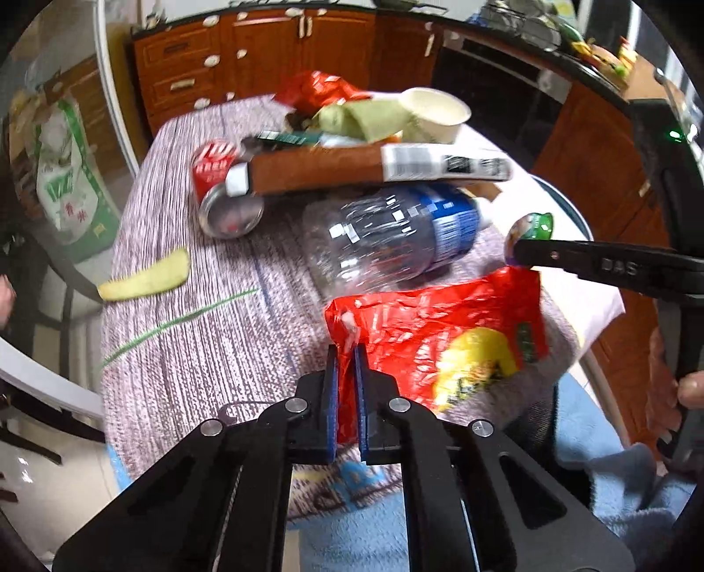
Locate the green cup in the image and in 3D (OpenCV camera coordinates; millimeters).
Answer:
[532, 224], at (143, -47, 165)

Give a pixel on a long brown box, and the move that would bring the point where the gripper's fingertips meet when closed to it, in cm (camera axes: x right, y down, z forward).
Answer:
(342, 170), offset (0.0, -10.2, 1.7)

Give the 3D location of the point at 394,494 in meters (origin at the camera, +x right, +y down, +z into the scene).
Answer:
(0.030, 0.123, 0.122)

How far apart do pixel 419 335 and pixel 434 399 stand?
0.132 feet

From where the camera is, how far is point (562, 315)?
7.96 inches

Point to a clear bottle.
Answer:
[396, 237]

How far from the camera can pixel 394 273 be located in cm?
16.5

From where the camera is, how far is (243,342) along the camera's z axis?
0.545 feet

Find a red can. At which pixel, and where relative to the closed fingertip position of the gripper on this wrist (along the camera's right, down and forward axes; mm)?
[220,198], offset (-89, -98, 44)

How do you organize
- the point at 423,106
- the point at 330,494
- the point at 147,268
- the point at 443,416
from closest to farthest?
the point at 330,494 → the point at 443,416 → the point at 147,268 → the point at 423,106

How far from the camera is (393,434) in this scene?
0.070 metres

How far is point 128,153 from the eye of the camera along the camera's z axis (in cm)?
70.0

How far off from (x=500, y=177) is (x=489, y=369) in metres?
0.132

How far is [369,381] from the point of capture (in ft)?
0.315

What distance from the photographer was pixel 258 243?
21.3cm

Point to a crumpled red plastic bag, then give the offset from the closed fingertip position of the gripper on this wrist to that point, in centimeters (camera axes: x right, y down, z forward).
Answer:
(439, 325), offset (5.9, -1.0, 2.7)

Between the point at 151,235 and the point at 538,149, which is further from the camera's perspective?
the point at 538,149

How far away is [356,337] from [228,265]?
12.9 centimetres

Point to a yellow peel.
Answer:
[145,277]

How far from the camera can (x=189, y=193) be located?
24.5cm

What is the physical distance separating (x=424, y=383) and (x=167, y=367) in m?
0.165

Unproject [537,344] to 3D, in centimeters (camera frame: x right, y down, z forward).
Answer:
(15.2, 4.6, 16.9)

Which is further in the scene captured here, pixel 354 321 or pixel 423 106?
pixel 423 106
